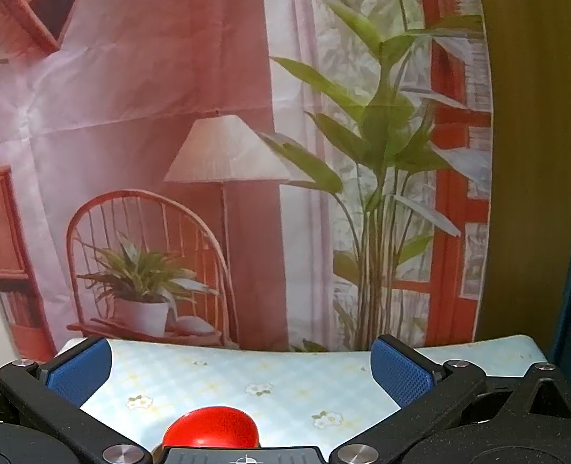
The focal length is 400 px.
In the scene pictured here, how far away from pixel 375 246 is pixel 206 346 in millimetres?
437

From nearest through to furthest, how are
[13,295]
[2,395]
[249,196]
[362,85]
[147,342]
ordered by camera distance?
[2,395] < [362,85] < [249,196] < [147,342] < [13,295]

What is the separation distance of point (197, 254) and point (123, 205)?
0.194 m

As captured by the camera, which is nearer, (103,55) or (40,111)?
(103,55)

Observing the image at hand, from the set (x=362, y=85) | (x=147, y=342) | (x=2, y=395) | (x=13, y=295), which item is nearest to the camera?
(x=2, y=395)

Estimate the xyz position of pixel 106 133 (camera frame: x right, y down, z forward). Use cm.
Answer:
(-36.5, -20.8, 74.9)

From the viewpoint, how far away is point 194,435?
0.451 m

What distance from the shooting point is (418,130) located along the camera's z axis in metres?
0.657

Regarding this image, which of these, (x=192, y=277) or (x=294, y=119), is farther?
(x=192, y=277)

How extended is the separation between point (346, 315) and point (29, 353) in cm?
93.7

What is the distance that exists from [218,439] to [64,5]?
0.887 m

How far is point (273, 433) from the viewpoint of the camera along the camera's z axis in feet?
1.751

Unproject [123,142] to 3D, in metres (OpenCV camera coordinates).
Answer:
(-0.325, -0.185, 0.750)

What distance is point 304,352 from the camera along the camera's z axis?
2.729 feet

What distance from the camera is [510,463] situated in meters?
0.049

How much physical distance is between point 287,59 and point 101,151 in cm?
42.4

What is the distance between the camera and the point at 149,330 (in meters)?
0.875

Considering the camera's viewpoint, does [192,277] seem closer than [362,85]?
No

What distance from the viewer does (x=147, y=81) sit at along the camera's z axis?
0.705m

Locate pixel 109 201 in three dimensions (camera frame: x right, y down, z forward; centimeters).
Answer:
(-37.5, -6.9, 79.5)

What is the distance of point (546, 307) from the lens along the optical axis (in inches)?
29.97

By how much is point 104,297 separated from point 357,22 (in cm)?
80.5

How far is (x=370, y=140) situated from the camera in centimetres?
67.9
